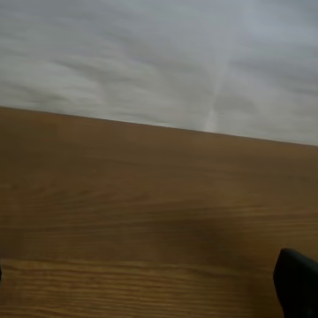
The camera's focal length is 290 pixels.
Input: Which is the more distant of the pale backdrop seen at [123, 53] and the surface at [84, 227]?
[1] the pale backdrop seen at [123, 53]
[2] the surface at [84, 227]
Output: [1] the pale backdrop seen at [123, 53]
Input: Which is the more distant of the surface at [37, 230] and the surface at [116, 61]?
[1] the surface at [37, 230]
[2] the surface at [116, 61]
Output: [2] the surface at [116, 61]
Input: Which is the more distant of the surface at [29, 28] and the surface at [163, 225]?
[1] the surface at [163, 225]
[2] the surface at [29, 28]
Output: [2] the surface at [29, 28]
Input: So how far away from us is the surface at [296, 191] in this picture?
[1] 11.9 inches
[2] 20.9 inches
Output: [2] 20.9 inches
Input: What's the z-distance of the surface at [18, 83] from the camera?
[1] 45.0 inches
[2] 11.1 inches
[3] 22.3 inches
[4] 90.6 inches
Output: [3] 22.3 inches
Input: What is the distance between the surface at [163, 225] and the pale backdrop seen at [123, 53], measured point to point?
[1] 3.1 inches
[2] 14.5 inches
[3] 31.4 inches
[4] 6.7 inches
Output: [2] 14.5 inches
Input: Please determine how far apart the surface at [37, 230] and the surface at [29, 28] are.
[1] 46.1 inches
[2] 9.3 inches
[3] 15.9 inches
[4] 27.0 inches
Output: [3] 15.9 inches
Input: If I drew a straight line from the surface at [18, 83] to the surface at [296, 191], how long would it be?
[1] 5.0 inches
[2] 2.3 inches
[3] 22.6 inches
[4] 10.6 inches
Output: [3] 22.6 inches
